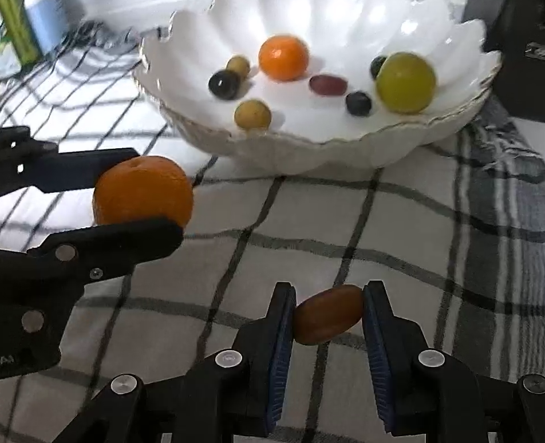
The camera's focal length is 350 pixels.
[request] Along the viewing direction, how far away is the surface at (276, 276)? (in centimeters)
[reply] Around 19.5cm.
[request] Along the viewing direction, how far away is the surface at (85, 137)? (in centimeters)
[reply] Around 30.5cm.
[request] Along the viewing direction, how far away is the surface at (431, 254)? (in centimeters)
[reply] Around 18.8cm.
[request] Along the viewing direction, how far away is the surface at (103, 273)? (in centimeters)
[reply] Around 11.1cm.
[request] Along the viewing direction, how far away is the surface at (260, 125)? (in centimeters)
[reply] Around 24.5cm.
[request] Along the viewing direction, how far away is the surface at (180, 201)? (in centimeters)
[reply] Around 14.0cm.
